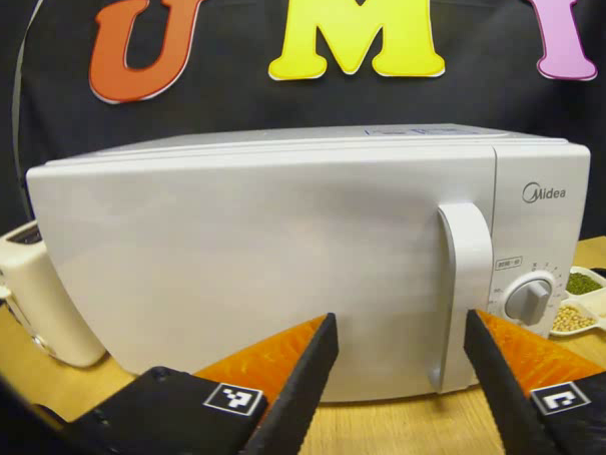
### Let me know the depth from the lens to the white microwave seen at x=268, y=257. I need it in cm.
16.9 cm

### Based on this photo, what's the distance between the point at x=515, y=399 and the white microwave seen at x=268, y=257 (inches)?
5.2 in

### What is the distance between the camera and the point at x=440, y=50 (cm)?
45.9 cm

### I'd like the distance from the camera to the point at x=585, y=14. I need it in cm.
33.3 cm

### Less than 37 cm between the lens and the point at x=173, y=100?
no

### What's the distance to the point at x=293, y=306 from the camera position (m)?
0.180 m

